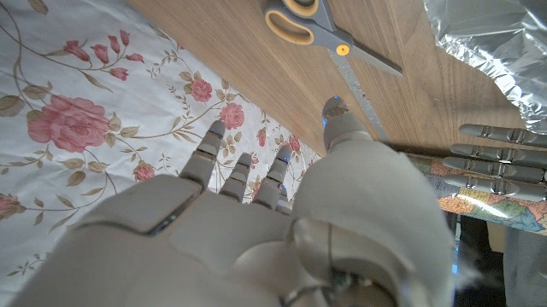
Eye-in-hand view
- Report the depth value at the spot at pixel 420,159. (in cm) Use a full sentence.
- In camera coordinates, the spot at pixel 420,159 has a depth of 44 centimetres.
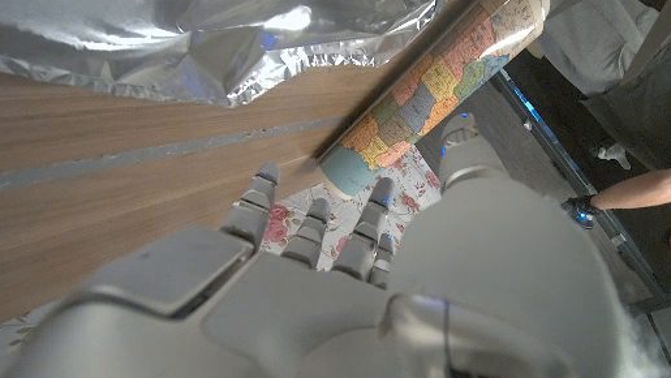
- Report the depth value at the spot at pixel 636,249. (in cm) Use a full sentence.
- In camera coordinates, the spot at pixel 636,249 has a depth of 146 centimetres.
